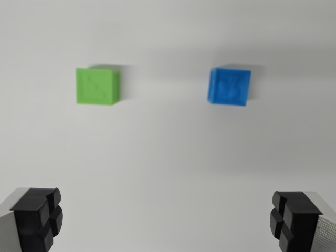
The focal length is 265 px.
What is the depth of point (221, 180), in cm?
48.8
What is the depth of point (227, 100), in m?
0.413
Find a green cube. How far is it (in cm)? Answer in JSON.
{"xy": [97, 87], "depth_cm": 40.9}
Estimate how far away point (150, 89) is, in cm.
45.8
